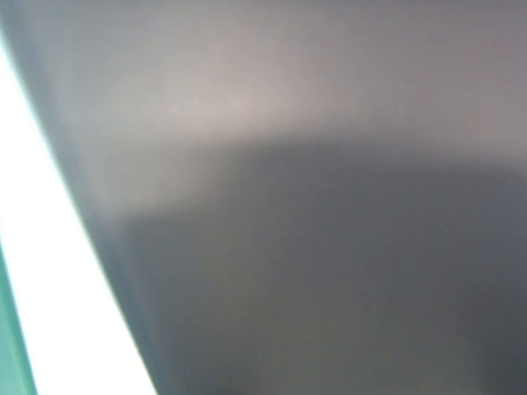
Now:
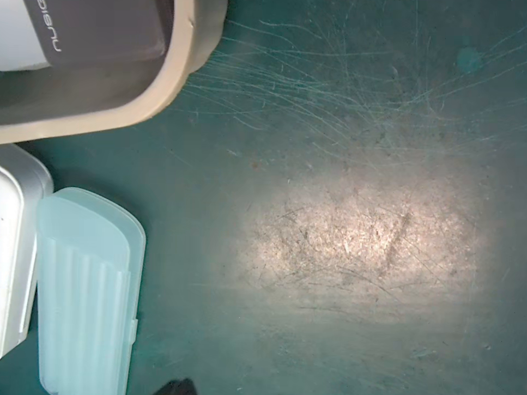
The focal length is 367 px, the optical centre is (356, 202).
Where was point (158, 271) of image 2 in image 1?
out of view
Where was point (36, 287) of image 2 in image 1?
out of view
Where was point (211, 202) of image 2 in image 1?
out of view
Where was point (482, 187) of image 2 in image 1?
out of view
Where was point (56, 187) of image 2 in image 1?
out of view
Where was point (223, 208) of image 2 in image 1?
out of view
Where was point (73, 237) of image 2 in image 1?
out of view
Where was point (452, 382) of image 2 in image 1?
out of view
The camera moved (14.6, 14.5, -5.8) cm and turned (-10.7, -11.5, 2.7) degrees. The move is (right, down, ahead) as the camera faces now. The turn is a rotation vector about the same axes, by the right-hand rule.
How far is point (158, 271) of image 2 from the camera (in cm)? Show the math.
In image 1: out of view, so can't triangulate
Estimated depth ≈ 28.1 cm
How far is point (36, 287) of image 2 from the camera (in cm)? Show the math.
In image 1: out of view, so can't triangulate
Estimated depth ≈ 30.2 cm
